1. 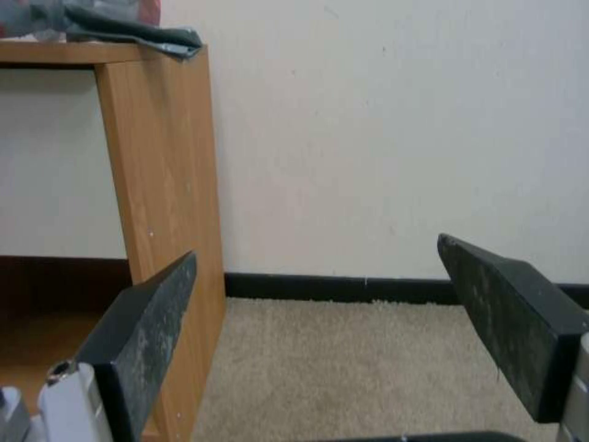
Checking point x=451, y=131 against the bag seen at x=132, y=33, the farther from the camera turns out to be point x=451, y=131.
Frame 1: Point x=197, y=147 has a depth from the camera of 0.515 meters.
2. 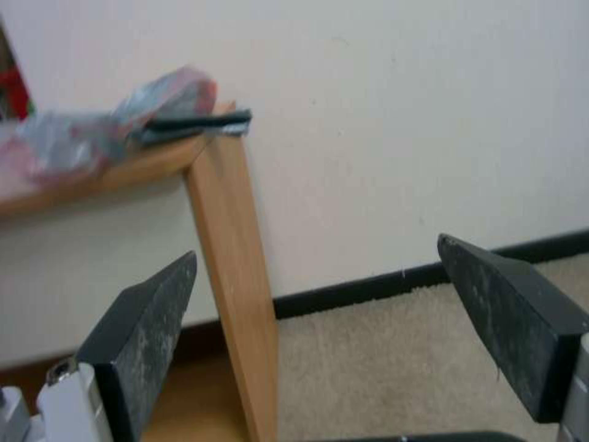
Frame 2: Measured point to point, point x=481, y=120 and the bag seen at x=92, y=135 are 0.763 meters apart.
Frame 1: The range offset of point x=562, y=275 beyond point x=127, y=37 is 0.441 meters.
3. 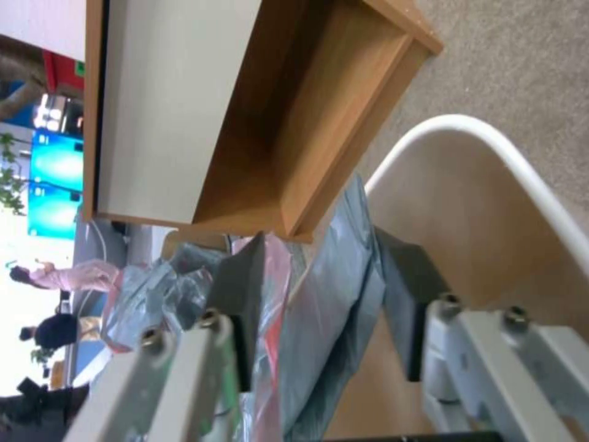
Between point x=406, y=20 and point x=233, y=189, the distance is 0.399 meters.
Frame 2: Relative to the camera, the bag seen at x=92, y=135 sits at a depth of 0.316 meters.
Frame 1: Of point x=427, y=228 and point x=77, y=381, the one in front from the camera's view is point x=77, y=381.
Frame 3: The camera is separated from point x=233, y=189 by 0.642 meters.
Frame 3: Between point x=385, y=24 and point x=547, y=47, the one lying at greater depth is point x=385, y=24.
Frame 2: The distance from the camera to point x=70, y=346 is 0.394 meters.
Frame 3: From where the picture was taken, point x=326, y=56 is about 0.601 meters away.
